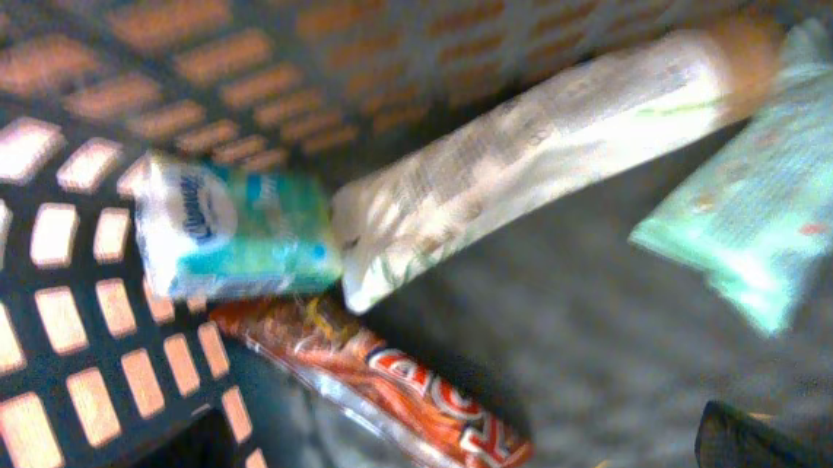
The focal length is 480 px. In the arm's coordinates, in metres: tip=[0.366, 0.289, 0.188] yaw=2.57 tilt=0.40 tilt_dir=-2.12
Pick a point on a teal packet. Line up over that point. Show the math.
Teal packet: at (766, 210)
Going straight down, the gripper lands at: (469, 308)
Gap right in the image ≈ 0.134 m
Gap up in the image ≈ 0.053 m
Image right, in the arm's axes = (cos(yaw), sin(yaw)) = (cos(2.57), sin(2.57)) = (-0.841, 0.541)
Image up, in the arm's axes = (-sin(yaw), cos(yaw)) = (-0.541, -0.841)
Move = gap right × image right + gap up × image up = 0.134 × (-0.841, 0.541) + 0.053 × (-0.541, -0.841) = (-0.141, 0.028) m
Target = tip + move = (0.366, 0.289) + (-0.141, 0.028) = (0.225, 0.317) m
Length of the move = √((-0.141)² + 0.028²) = 0.144 m
Lined up to begin with (within 0.02 m)? 0.144 ≥ 0.02, so no
